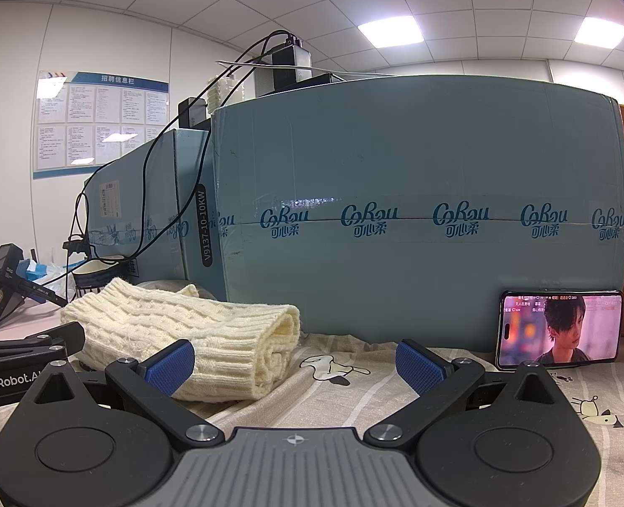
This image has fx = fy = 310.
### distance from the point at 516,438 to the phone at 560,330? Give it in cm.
27.3 cm.

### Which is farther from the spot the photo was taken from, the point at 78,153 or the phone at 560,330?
The point at 78,153.

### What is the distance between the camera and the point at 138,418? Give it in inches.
2.1 in.

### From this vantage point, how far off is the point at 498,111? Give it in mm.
232 mm.

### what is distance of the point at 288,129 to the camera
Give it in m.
0.303 m.

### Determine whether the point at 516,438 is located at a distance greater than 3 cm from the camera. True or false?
True.

